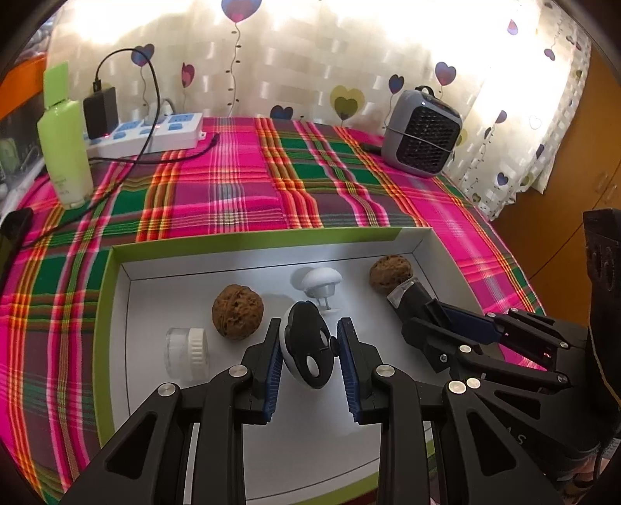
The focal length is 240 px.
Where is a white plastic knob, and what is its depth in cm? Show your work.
Location: (321, 282)
Edges: (302, 278), (334, 291)
Apparent size = sqrt((334 - 302)^2 + (291 - 278)^2) = 35 px
Physical size: about 2.2 cm
Distance from the camera = focal length * physical size / apparent size = 240 * 2.2 / 35 = 15.1 cm
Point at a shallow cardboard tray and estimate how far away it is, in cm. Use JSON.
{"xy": [117, 272], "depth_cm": 10.8}
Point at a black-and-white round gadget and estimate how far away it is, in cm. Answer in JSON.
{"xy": [307, 350], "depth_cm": 10.0}
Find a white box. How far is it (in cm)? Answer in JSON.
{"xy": [117, 311], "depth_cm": 10.2}
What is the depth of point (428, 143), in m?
0.289
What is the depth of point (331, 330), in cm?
14.8
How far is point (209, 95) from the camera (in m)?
0.306
